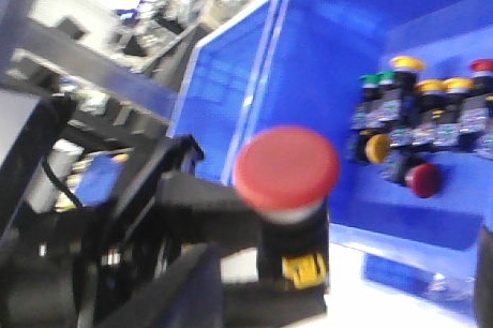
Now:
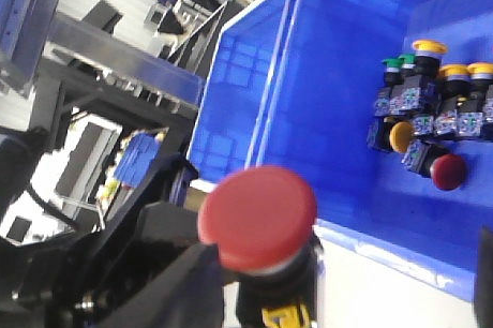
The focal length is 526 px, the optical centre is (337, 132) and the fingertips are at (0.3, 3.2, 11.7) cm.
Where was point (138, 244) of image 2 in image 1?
[158, 209]
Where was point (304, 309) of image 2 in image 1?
[321, 260]
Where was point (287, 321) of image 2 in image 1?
[305, 270]
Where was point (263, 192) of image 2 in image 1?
[291, 146]
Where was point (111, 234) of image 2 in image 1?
[131, 199]
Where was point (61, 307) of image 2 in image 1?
[88, 262]
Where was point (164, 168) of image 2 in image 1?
[176, 145]
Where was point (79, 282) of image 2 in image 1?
[104, 240]
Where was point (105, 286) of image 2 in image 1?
[130, 242]
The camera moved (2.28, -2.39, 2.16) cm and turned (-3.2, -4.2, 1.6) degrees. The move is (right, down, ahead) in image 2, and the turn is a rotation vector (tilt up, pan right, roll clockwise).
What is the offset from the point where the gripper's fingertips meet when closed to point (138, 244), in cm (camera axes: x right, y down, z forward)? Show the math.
Match in image 1: (158, 209)
Lens distortion: small
Without the rotation = (158, 209) rotated by (3.2, 4.2, -1.6) degrees = (203, 182)
Parallax in x = 203 - 138 = 65 px
Pixels from centre = 203 - 337 = -134 px
Depth = (focal length · move right - pixels from centre · move ahead) / parallax = (526 · 2.28 - (-134) · 2.16) / 65 = (1199.28 - (-289.44)) / 65 = 1488.72 / 65 = 22.9 cm
Right of the camera = (x - centre x) · depth / focal length = (138 - 337) · 22.9 / 526 = -8.7 cm
Down from the camera = (y - centre y) · depth / focal length = (244 - 132) · 22.9 / 526 = 4.9 cm
Offset = (right, down, depth) - fingertips = (-8.7, 4.9, 22.9) - (0.3, 3.2, 11.7) = (-9.0, 1.7, 11.2) cm
Between the fingers? no
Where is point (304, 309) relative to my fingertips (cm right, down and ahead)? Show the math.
Match in image 1: (321, 260)
Lens distortion: small
Without the rotation = (321, 260) rotated by (3.2, 4.2, -1.6) degrees = (363, 229)
Parallax in y = 229 - 309 = -80 px
Pixels from centre = 229 - 132 = 97 px
Depth = (focal length · move down - pixels from centre · move ahead) / parallax = (526 · (-2.39) - 97 · 2.16) / (-80) = (-1257.14 - 209.52) / (-80) = -1466.66 / (-80) = 18.3 cm
Right of the camera = (x - centre x) · depth / focal length = (304 - 337) · 18.3 / 526 = -1.1 cm
Down from the camera = (y - centre y) · depth / focal length = (309 - 132) · 18.3 / 526 = 6.2 cm
Offset = (right, down, depth) - fingertips = (-1.1, 6.2, 18.3) - (0.3, 3.2, 11.7) = (-1.4, 3.0, 6.6) cm
Between the fingers? no
